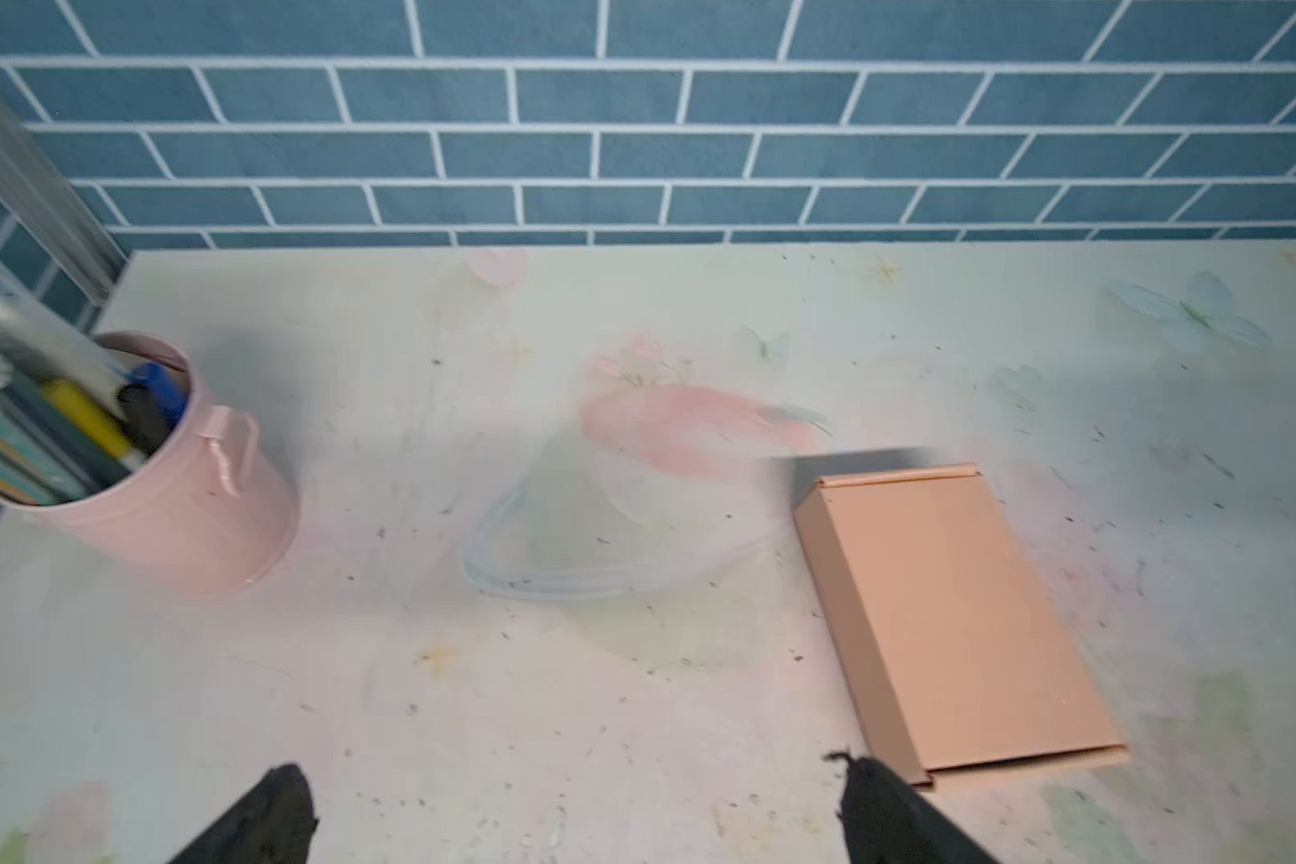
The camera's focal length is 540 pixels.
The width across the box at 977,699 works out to 115mm.
